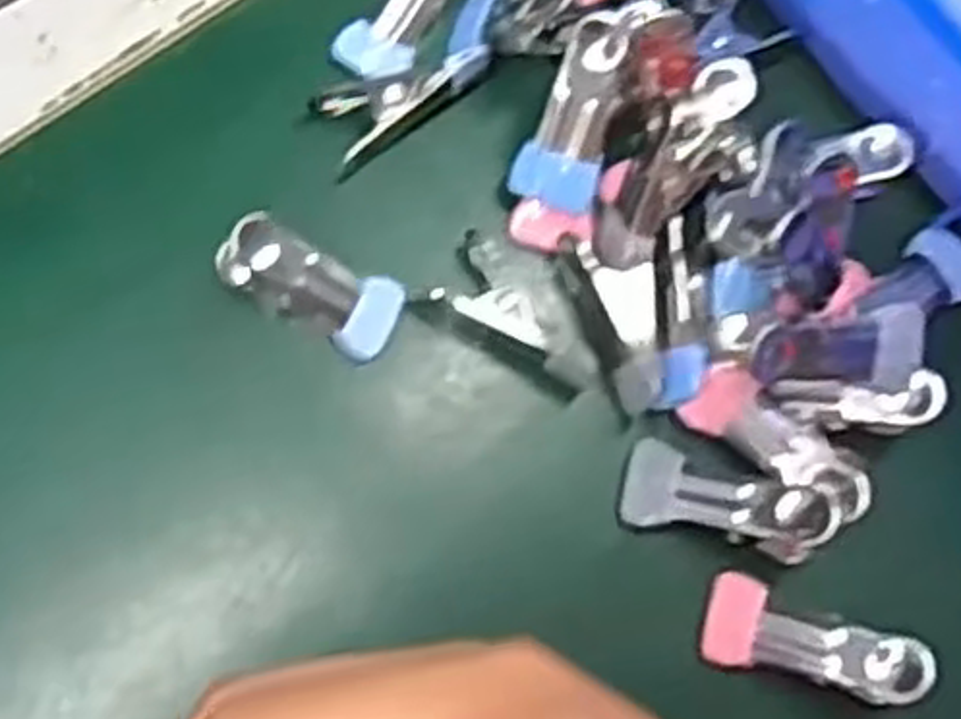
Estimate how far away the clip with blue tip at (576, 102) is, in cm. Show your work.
Edges: (608, 11), (548, 211)
Real span ≈ 5.6 cm
Apparent span = sqrt((608 - 548)^2 + (211 - 11)^2) = 209 px
Focal length ≈ 1300 px
Depth = focal length * real span / apparent span = 1300 * 5.6 / 209 = 34.8 cm
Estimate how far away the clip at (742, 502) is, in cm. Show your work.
Edges: (621, 480), (840, 525)
Real span ≈ 5.8 cm
Apparent span = sqrt((840 - 621)^2 + (525 - 480)^2) = 224 px
Depth = focal length * real span / apparent span = 1300 * 5.8 / 224 = 33.7 cm
